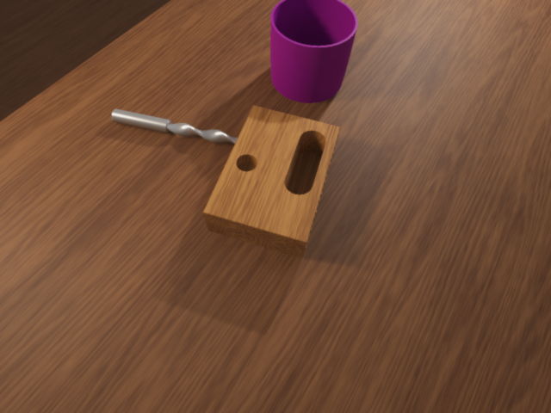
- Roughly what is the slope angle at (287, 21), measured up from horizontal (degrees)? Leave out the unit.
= 89
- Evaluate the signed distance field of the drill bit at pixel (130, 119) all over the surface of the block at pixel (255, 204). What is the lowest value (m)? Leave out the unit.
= 0.005
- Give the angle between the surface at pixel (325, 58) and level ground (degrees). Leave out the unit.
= 90
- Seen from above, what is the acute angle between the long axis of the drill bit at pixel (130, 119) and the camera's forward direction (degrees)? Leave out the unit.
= 80
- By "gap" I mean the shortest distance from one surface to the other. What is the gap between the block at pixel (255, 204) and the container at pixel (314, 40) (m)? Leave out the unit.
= 0.045
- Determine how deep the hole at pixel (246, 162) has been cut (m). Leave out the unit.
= 0.011
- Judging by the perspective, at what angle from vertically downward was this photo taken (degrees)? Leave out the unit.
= 30
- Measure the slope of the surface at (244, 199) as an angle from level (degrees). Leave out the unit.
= 0
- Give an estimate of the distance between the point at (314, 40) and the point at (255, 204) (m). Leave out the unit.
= 0.215
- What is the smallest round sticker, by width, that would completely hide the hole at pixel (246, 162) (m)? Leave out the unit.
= 0.017
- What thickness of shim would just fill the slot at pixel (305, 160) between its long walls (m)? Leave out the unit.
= 0.022
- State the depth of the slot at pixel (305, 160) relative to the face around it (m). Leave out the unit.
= 0.029
